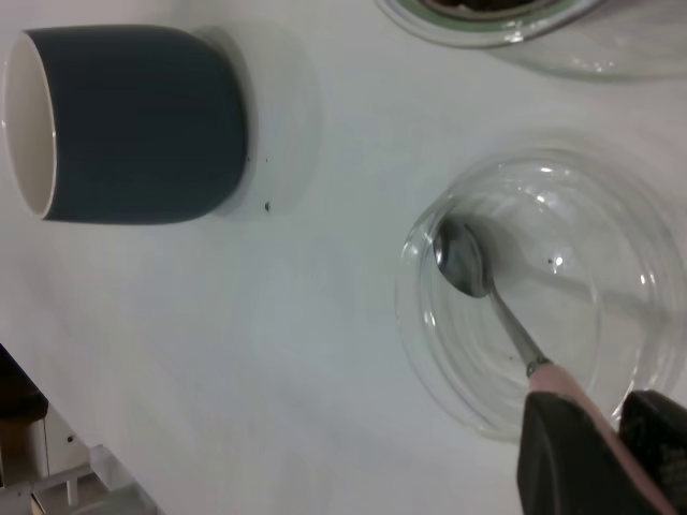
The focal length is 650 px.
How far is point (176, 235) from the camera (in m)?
0.39
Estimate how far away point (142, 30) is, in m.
0.29
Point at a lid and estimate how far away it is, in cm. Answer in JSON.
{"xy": [537, 290], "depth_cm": 20.2}
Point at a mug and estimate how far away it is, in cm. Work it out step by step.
Location: (129, 123)
Endpoints: (126, 25), (126, 224)
Span in pixels = 224 - 25 = 199 px
True span ≈ 8.9 cm
Distance = focal length × true span / span in pixels = 650 × 8.9 / 199 = 29.1 cm
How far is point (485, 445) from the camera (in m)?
0.23
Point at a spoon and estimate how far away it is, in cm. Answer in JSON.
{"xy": [478, 274], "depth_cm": 21.0}
